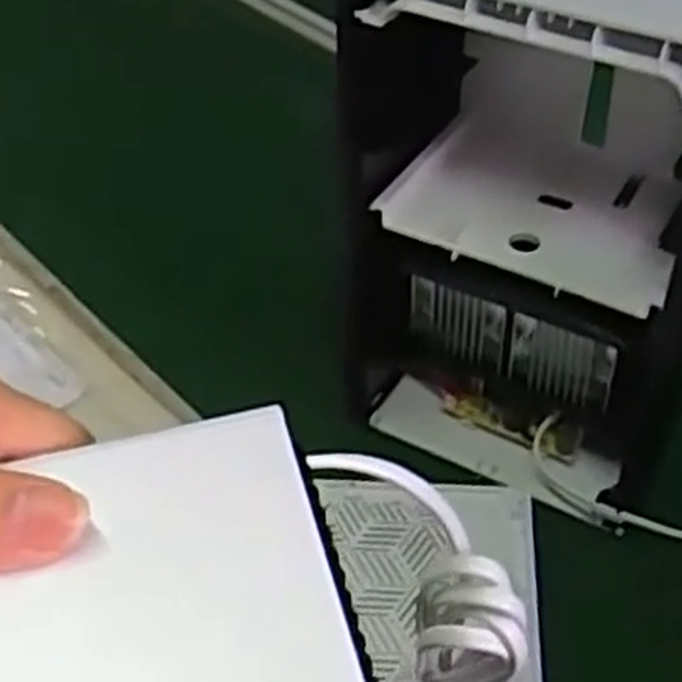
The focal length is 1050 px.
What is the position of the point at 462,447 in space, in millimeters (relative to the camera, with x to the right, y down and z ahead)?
(86, 75, 741)

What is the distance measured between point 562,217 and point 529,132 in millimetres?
81

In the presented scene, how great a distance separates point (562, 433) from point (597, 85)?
233 mm

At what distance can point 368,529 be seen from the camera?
662mm

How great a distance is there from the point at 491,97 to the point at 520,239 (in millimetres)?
117

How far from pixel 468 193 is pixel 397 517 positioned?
0.210m

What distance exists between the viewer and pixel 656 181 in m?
0.657

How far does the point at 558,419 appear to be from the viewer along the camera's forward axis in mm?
714

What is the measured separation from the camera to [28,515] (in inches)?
9.76

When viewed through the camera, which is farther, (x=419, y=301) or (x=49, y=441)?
(x=419, y=301)

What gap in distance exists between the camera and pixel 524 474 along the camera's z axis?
725 mm

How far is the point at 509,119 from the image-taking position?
684mm

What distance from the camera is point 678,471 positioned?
0.723 metres

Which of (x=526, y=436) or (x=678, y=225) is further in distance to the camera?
(x=526, y=436)

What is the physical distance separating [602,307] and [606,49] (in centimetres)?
15.5

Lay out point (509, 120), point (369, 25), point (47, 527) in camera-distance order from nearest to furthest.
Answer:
point (47, 527) → point (369, 25) → point (509, 120)

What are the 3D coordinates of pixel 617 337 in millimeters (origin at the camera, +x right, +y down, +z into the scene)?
(159, -2, 602)

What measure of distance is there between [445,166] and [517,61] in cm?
8.0

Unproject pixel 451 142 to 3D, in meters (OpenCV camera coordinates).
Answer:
(0.073, -0.131, 0.687)

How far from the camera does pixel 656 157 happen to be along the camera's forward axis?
652 millimetres

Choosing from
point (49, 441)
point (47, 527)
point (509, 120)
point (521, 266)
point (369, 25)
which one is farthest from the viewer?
point (509, 120)

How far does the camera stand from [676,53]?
18.35 inches

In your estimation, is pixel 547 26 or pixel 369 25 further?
pixel 369 25
